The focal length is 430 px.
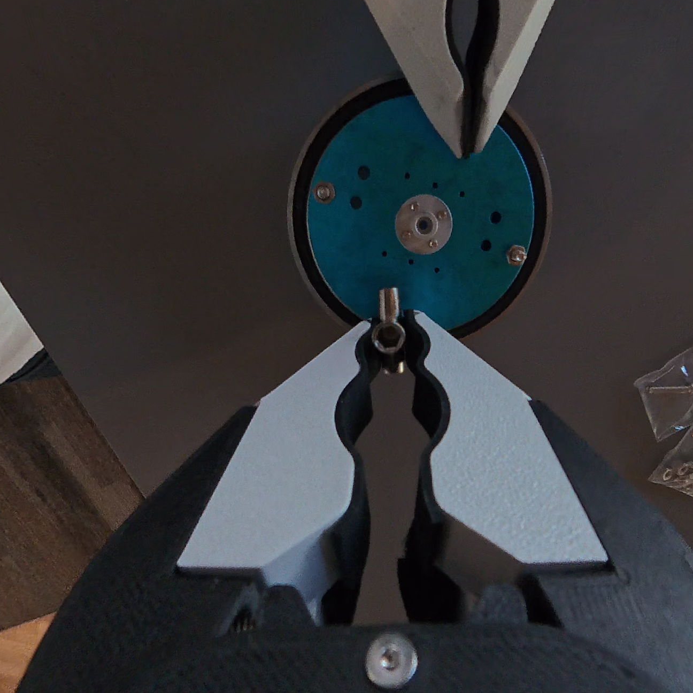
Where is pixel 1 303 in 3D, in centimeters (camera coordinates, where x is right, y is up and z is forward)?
(-26.8, 3.2, 37.8)

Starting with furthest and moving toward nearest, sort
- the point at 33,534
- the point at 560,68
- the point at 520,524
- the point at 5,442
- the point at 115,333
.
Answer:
the point at 33,534
the point at 5,442
the point at 115,333
the point at 560,68
the point at 520,524

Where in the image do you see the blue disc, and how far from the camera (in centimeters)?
(368,235), 15.5 centimeters

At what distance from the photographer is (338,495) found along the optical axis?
0.246 feet

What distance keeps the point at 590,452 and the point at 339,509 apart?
49 millimetres

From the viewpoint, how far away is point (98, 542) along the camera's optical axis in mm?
1686

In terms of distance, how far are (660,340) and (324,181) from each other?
0.168 m

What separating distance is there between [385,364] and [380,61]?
0.113 m

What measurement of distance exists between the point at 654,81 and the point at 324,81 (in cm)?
12.7

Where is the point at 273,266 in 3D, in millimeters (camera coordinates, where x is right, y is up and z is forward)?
(-29, 33, 186)

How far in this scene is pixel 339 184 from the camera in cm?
15.0

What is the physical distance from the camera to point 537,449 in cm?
7.9

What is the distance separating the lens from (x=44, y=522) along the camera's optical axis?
5.470 ft

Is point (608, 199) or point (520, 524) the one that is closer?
point (520, 524)

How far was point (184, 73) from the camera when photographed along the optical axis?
16.6 centimetres

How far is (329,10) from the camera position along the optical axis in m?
0.157

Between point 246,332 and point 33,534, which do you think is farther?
point 33,534

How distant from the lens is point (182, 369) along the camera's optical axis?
0.201 m
